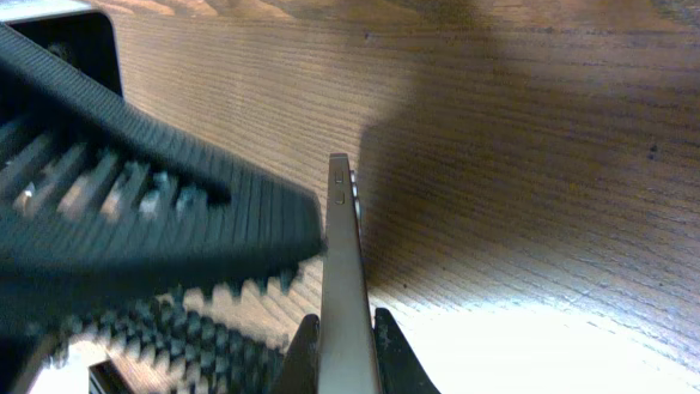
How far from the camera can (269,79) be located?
0.232 metres

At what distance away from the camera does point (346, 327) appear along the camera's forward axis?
74 millimetres

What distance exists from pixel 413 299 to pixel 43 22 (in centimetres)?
17.0

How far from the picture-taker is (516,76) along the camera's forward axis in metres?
0.146

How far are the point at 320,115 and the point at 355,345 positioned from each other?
0.156 metres

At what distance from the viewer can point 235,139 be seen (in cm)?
25.7

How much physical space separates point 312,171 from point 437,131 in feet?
0.248

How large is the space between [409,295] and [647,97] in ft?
0.378

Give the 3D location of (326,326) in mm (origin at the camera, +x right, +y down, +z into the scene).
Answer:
(-5, 25, 75)

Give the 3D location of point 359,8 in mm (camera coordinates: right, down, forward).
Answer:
(4, -91, 189)

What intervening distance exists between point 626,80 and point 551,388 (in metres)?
0.110

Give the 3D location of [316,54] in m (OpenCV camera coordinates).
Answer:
(-0.018, -0.076, 0.208)

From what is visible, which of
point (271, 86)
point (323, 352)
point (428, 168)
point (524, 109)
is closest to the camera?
point (323, 352)

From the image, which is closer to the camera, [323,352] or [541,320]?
[323,352]

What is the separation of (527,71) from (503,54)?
0.038ft

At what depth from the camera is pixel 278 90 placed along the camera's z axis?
0.228 m

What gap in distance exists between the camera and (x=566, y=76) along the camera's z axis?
13.5cm

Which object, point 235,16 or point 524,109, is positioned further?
point 235,16

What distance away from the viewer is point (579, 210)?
0.444ft

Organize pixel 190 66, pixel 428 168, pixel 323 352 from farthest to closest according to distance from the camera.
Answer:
pixel 190 66 > pixel 428 168 > pixel 323 352

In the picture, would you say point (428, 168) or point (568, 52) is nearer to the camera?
point (568, 52)

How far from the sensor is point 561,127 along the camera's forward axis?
137mm

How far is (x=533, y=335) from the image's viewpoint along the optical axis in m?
0.147
